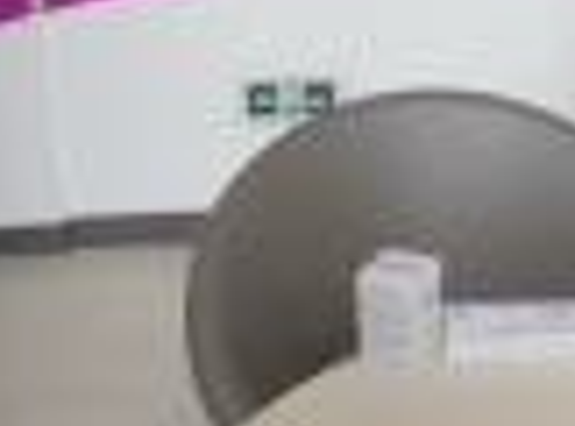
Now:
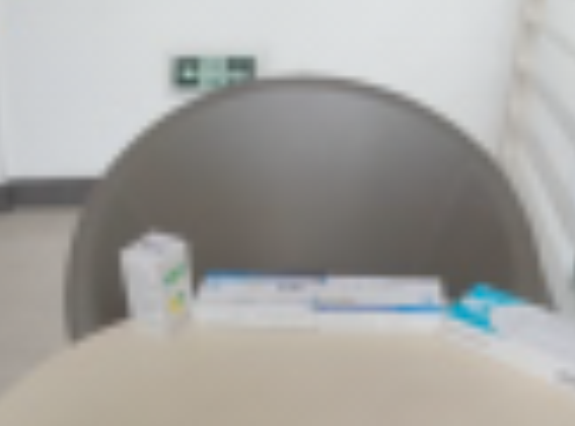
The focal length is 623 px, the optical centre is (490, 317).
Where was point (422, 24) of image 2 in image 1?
[508, 43]
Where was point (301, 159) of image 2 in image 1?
[440, 178]
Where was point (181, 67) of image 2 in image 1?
[253, 94]
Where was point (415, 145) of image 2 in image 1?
[561, 160]
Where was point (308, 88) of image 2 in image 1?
[442, 102]
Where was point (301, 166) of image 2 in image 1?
[441, 186]
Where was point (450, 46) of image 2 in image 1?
[538, 64]
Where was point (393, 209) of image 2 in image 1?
[543, 229]
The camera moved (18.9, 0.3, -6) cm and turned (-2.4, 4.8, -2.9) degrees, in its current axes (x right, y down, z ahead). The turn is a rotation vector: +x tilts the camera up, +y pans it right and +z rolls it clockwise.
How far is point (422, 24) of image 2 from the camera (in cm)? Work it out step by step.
Same point in image 1: (508, 43)
Lens distortion: too large to triangulate
Depth by eye ≈ 205.5 cm
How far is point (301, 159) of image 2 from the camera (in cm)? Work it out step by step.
Same point in image 1: (440, 178)
Lens distortion: too large to triangulate
Depth by eye ≈ 108.1 cm
